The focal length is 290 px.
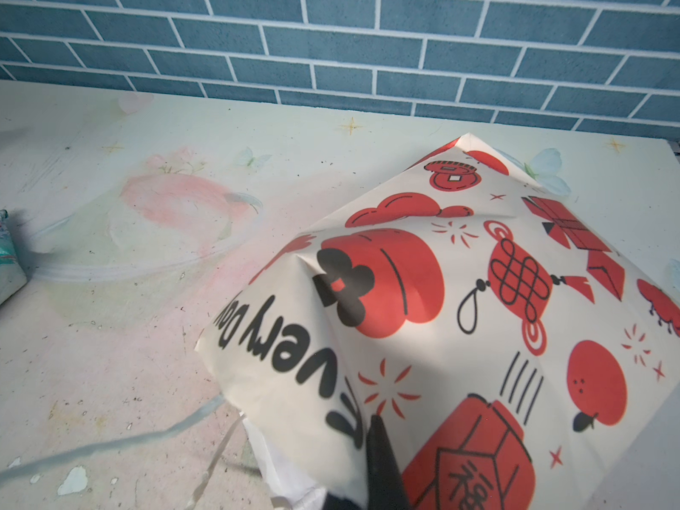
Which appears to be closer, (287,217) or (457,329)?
(457,329)

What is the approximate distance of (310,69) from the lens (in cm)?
42.7

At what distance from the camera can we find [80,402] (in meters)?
0.260

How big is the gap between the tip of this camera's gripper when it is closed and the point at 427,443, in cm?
2.3

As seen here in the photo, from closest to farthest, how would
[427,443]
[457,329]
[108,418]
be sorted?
[427,443] → [457,329] → [108,418]

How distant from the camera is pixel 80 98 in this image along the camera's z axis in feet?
1.547

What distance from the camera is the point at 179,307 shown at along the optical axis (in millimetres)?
300

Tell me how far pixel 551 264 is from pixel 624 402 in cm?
6.8

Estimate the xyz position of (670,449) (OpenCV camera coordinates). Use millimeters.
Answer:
(278, 153, 212)

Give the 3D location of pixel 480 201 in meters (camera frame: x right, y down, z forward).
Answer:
(0.089, -0.031, 0.176)

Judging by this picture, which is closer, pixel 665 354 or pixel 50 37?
pixel 665 354

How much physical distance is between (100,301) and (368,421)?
333 mm

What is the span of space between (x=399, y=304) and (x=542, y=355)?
0.073 metres

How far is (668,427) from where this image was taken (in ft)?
0.720

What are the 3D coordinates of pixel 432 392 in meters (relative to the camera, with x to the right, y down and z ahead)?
(0.033, 0.046, 0.099)

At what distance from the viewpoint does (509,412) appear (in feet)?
0.341

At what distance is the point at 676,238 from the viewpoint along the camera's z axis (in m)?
0.309

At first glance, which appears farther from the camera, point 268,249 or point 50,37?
point 50,37

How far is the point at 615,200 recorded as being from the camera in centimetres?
33.8

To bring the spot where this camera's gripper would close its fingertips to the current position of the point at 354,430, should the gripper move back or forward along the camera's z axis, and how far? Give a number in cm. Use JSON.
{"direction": "back", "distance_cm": 2.3}

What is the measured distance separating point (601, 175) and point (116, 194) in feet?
2.015

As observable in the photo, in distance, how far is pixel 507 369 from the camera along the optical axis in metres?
0.112

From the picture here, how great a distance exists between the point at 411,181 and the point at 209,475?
0.266m

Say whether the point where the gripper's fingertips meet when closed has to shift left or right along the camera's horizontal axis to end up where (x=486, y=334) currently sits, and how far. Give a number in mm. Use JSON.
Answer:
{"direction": "right", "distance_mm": 55}

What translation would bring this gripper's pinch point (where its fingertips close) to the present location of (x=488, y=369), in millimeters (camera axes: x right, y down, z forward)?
(53, -11, 17)

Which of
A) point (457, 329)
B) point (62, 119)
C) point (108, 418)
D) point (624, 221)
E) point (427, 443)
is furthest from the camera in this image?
point (62, 119)

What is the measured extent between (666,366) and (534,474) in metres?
0.105
